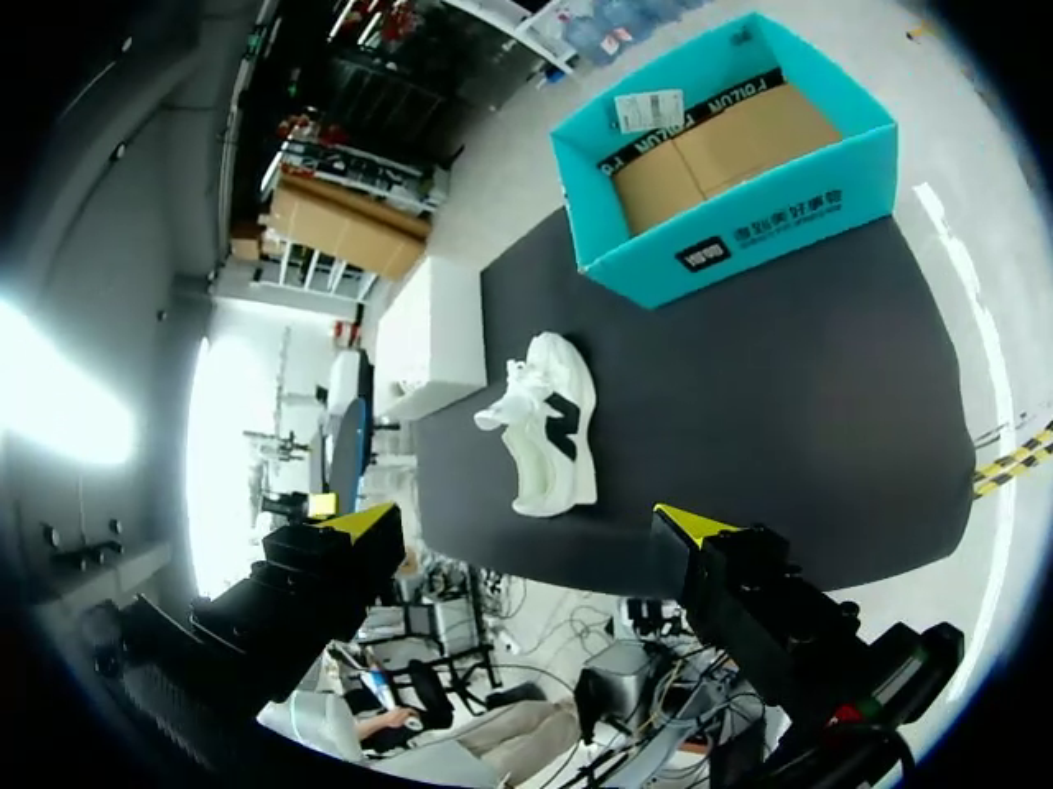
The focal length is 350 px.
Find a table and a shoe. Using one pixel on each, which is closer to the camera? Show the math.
Table: at (527, 526), depth ≈ 61.9 cm
Shoe: at (543, 428), depth ≈ 48.9 cm
Compare the depths: 48.9 < 61.9
Answer: shoe
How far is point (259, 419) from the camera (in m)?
3.47
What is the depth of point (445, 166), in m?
3.17
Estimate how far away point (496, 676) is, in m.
1.75
